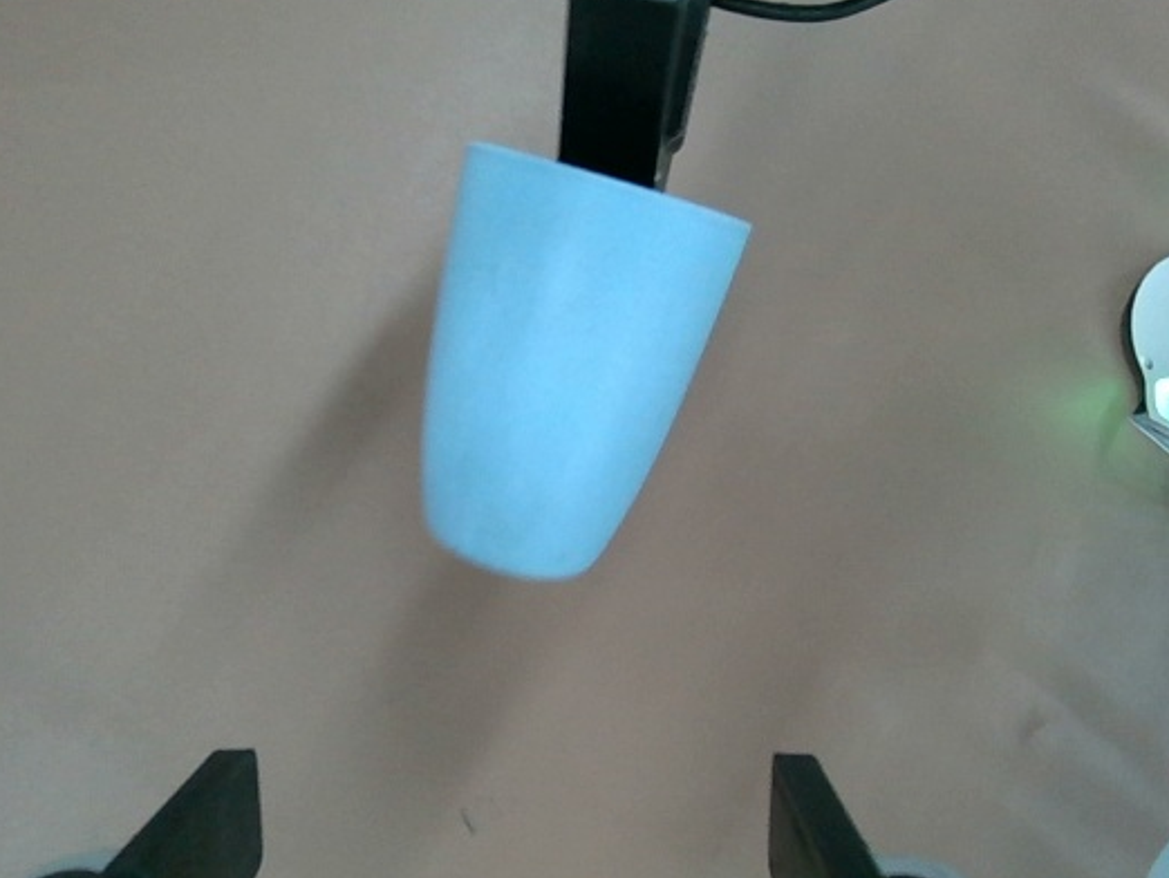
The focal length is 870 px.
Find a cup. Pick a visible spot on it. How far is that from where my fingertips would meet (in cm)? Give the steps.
Where the fingertips would meet: pixel (514, 806), depth ≈ 16.4 cm
Cup: pixel (585, 278), depth ≈ 27.9 cm
Forward = object depth - fingertip depth = 27.9 - 16.4 = 11.5 cm
Right of the fingertips ≈ 1.6 cm
Down from the fingertips ≈ -12.6 cm
Straight-line distance = sqrt(forward^2 + right^2 + down^2) = sqrt(11.5^2 + 1.6^2 + (-12.6)^2) = 17.1 cm
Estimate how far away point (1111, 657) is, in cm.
72.4
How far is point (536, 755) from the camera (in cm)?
61.4
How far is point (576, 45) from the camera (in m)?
0.305
